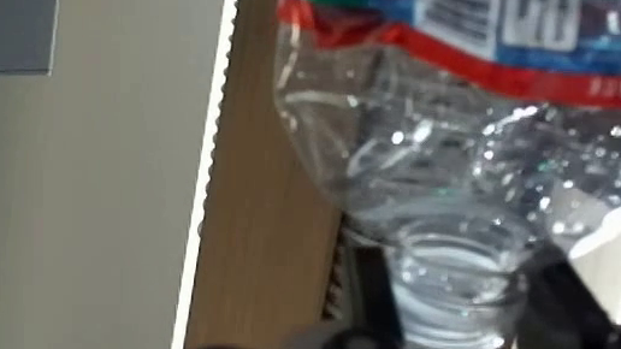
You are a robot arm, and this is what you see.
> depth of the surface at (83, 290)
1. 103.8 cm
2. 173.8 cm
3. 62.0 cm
2
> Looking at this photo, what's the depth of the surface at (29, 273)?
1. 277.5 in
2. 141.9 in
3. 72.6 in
3
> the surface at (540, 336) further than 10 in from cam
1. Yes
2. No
2
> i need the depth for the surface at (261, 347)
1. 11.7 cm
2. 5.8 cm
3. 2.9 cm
1
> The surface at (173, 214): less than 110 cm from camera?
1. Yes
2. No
2
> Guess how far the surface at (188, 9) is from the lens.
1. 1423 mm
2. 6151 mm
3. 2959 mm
1
